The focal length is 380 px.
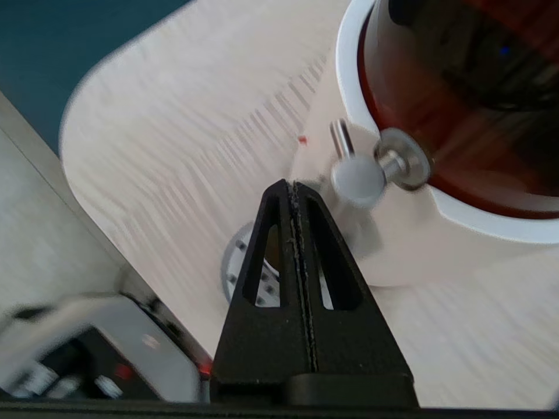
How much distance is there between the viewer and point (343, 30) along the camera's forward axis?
227mm

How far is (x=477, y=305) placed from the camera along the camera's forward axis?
430mm

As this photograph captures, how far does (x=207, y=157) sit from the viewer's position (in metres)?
0.449

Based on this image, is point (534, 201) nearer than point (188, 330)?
Yes

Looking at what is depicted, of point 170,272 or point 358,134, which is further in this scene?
point 170,272

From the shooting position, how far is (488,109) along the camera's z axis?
0.160m

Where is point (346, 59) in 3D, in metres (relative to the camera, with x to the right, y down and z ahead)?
(0.039, -0.088, 0.222)

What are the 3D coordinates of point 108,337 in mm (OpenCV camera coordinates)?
(-405, 300, 856)

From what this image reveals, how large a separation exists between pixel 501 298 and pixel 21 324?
0.977 meters

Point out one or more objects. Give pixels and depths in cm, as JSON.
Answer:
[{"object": "tap", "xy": [360, 174], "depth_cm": 16.2}]

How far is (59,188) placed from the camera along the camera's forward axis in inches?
47.39

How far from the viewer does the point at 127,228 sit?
1.363ft

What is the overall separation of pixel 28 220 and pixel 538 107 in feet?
4.476

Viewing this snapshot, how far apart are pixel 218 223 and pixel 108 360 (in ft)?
2.031

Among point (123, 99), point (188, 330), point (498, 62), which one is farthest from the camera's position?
point (123, 99)

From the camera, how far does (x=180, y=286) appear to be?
1.319 feet

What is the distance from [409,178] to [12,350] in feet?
3.196

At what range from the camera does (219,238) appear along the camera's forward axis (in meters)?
0.421
